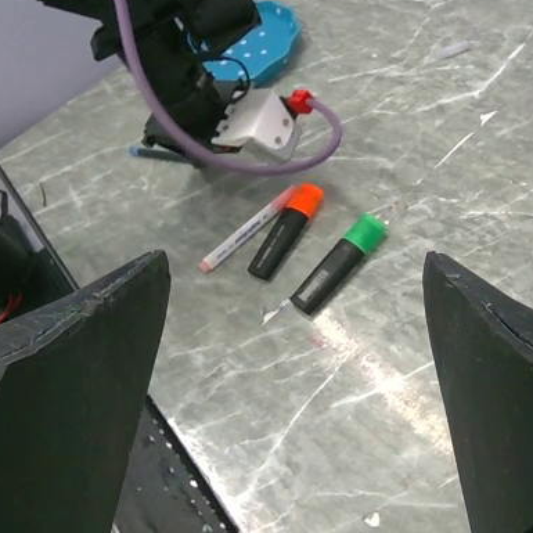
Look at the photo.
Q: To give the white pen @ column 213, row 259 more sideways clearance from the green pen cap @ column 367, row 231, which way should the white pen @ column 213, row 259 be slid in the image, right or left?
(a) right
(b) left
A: (b)
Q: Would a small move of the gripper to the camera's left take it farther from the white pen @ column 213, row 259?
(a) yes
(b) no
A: (b)
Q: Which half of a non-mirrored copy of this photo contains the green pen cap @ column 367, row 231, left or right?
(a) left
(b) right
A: (b)
